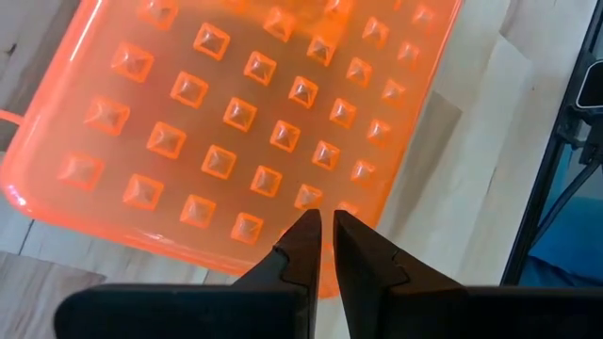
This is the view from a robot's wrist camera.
The spot at [467, 191] lies at roughly 22.8 cm from the camera.
Of the spot at [576, 19] and the spot at [185, 118], the camera is closer to the spot at [185, 118].
The spot at [433, 117] sits 21.1 cm from the camera.
In this image, the depth of the spot at [244, 133] is roughly 13.0 cm.
Measured point to point, the spot at [244, 133] and the spot at [185, 118] are 2.4 cm apart.
The nearer to the camera, of the spot at [203, 146] and the spot at [491, 69], is the spot at [203, 146].
